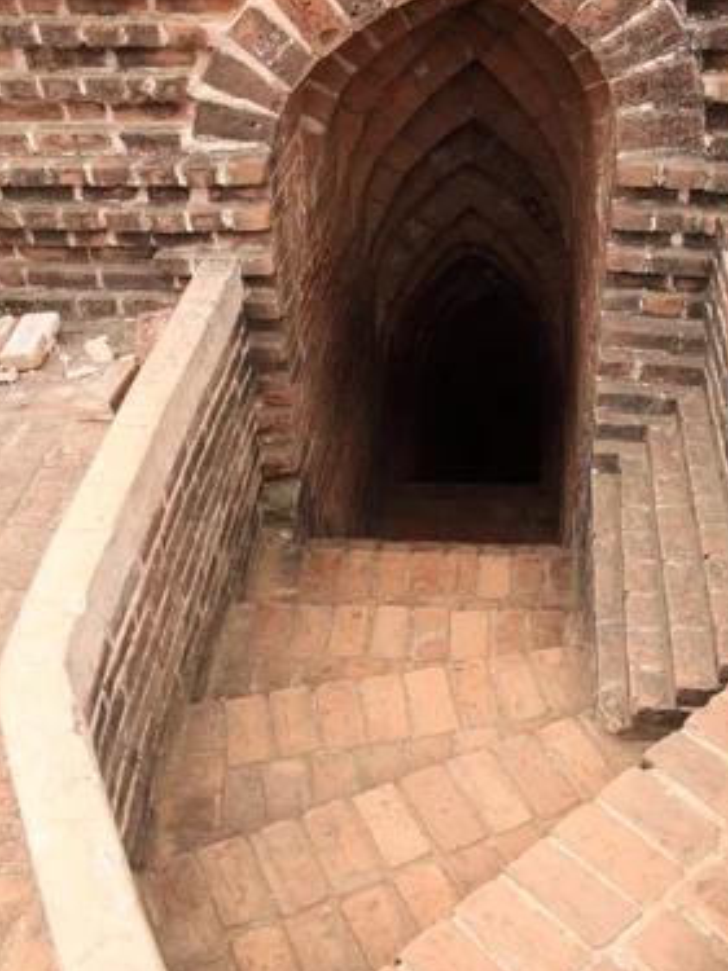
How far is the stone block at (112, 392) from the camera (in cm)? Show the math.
Endpoints: (124, 354), (88, 422)
Actual size ≈ 32.4 cm
Size in pixels = sqrt((124 - 88)^2 + (422 - 354)^2) = 77 px
Focal length ≈ 990 px
Distance = focal length * actual size / size in pixels = 990 * 32.4 / 77 = 416.6 cm
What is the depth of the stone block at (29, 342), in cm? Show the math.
Endpoints: (48, 311), (14, 372)
Actual size ≈ 30.7 cm
Size in pixels = sqrt((48 - 14)^2 + (372 - 311)^2) = 70 px
Distance = focal length * actual size / size in pixels = 990 * 30.7 / 70 = 434.2 cm
